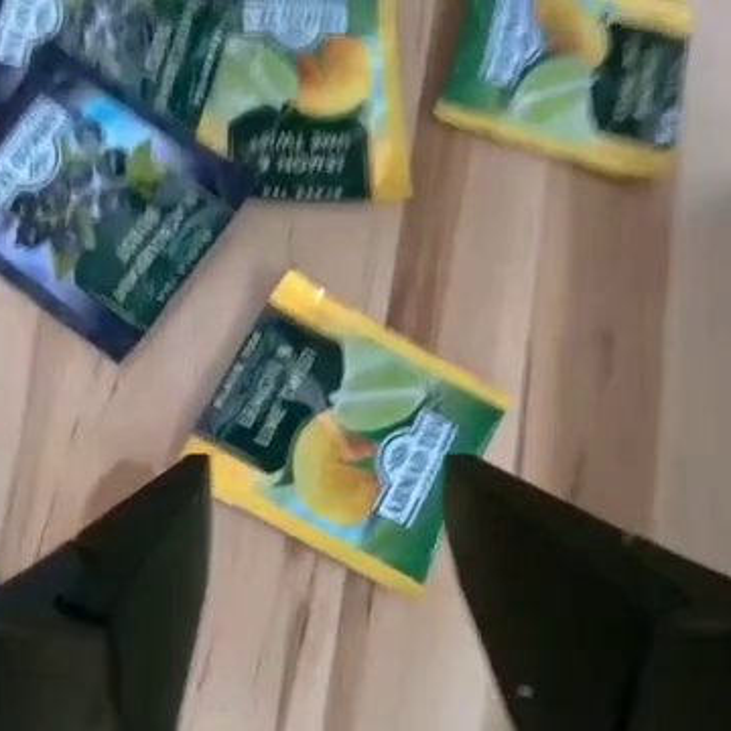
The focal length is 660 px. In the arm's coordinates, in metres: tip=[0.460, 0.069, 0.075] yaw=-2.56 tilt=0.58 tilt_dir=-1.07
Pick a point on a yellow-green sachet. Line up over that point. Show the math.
Yellow-green sachet: pixel (346, 431)
Where the gripper would land: (298, 493)
Offset right in the image: about 0.013 m
Offset up in the image: about 0.016 m
Image right, in the arm's axes = (cos(yaw), sin(yaw)) = (cos(-2.56), sin(-2.56)) = (-0.836, -0.549)
Image up, in the arm's axes = (-sin(yaw), cos(yaw)) = (0.549, -0.836)
Move = offset right * image right + offset up * image up = 0.013 * (-0.836, -0.549) + 0.016 * (0.549, -0.836) = (-0.002, -0.021) m
New position = tip + move = (0.460, 0.069) + (-0.002, -0.021) = (0.458, 0.048) m
Distance to move = sqrt((-0.002)^2 + (-0.021)^2) = 0.021 m
Lined up to begin with (within 0.02 m)? 0.021 >= 0.02, so no
